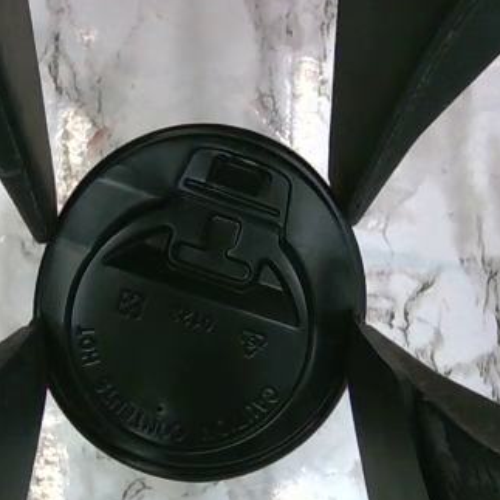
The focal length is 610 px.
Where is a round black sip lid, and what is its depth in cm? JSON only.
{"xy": [203, 291], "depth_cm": 14.6}
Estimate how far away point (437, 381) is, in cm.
10.5
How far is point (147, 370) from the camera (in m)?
0.146
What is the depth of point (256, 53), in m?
0.282
